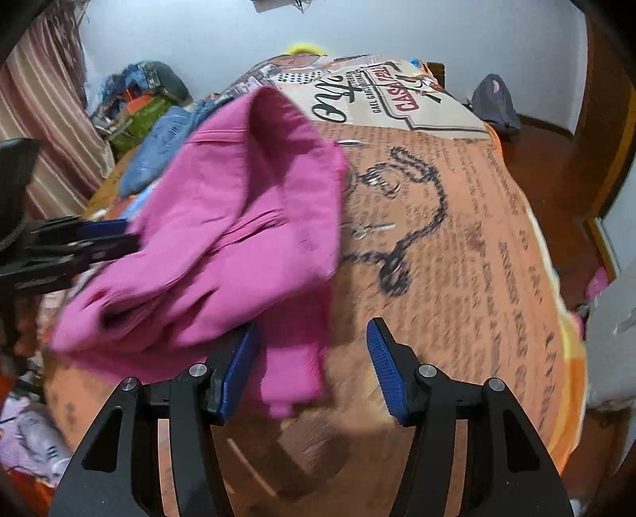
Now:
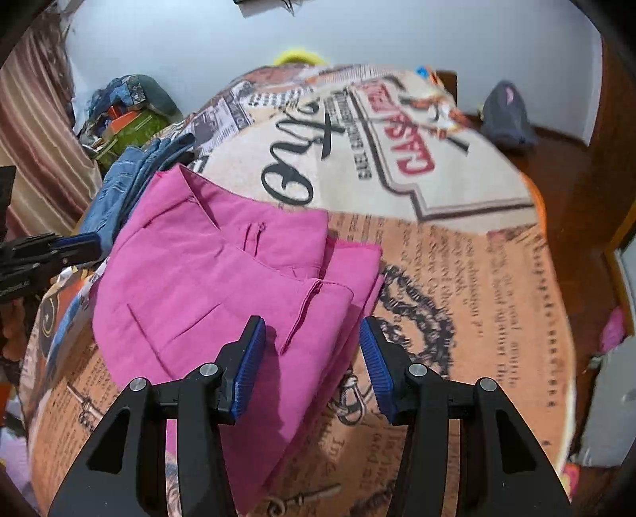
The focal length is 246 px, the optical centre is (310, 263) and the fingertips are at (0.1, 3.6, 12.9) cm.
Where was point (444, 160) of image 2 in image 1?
[425, 105]
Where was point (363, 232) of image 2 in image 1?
[379, 133]
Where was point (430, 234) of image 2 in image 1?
[418, 134]
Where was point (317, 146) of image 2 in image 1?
[346, 96]
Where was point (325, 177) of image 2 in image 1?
[353, 111]
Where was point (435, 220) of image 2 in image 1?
[420, 130]
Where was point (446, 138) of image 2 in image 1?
[426, 95]
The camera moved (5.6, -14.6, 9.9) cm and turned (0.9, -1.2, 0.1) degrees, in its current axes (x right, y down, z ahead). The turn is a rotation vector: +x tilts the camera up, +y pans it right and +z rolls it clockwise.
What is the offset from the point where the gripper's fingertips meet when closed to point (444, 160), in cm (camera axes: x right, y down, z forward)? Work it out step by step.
Match in image 1: (425, 105)
Lens distortion: too large to triangulate
Estimated depth ≈ 20.0 cm
Right of the camera ≈ 13.2 cm
Down from the camera ≈ -10.1 cm
From the fingertips = (right, down, depth) − fingertips = (13.2, -10.1, 20.0) − (0.1, 3.6, 12.9) = (13.1, -13.7, 7.1) cm
Is that point where the fingertips would close? no
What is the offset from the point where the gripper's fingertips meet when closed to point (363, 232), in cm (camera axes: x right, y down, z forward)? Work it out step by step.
Match in image 1: (379, 133)
Lens distortion: too large to triangulate
Estimated depth ≈ 18.9 cm
Right of the camera ≈ 4.2 cm
Down from the camera ≈ -2.5 cm
From the fingertips = (right, down, depth) − fingertips = (4.2, -2.5, 18.9) − (0.1, 3.6, 12.9) = (4.1, -6.1, 6.0) cm
Is that point where the fingertips would close? no
